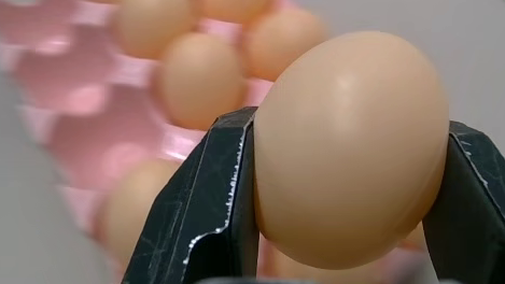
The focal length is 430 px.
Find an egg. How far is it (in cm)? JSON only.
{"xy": [350, 144], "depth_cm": 6.9}
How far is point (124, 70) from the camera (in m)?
0.20
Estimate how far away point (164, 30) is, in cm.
20.5
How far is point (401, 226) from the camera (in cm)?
7.5
